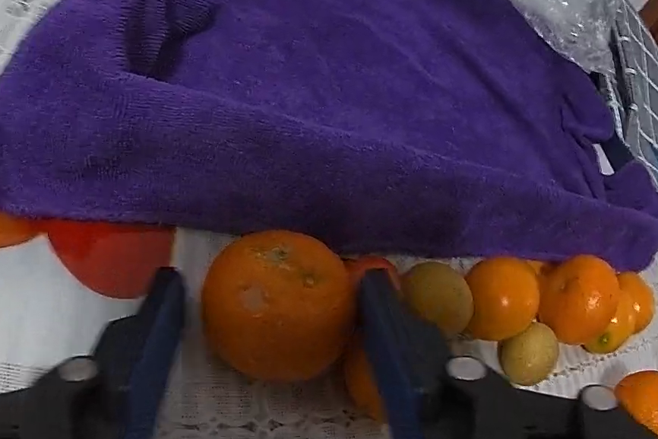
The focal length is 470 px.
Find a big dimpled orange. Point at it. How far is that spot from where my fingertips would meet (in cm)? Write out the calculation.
Where the fingertips would meet: at (270, 283), depth ≈ 13.1 cm
Big dimpled orange: at (275, 306), depth ≈ 10.5 cm
Ahead = object depth − fingertip depth = 10.5 − 13.1 = -2.6 cm
Right of the fingertips ≈ 0.1 cm
Down from the fingertips ≈ -0.1 cm
Straight-line distance = √(ahead² + right² + down²) = √((-2.6)² + 0.1² + (-0.1)²) = 2.6 cm
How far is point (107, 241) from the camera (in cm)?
12.5
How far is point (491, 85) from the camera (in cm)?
27.0
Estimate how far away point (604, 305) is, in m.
0.155
